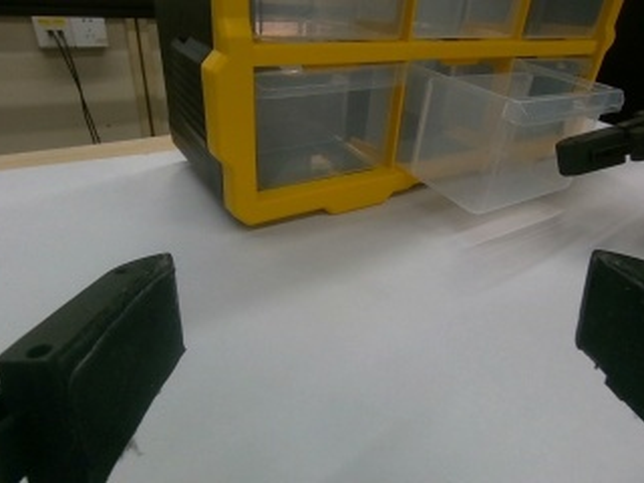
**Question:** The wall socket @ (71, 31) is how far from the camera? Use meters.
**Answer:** Somewhere near 1.148 meters.

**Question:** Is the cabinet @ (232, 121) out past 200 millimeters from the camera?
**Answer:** Yes

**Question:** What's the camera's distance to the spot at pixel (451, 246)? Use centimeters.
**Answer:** I'd estimate 31.0 centimeters.

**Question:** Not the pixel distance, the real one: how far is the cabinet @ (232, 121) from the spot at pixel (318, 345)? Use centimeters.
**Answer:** My estimate is 13.8 centimeters.

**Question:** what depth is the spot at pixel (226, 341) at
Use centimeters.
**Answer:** 22.2 centimeters from the camera.

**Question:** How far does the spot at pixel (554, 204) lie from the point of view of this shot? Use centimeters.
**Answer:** The spot at pixel (554, 204) sits about 37.6 centimeters away.

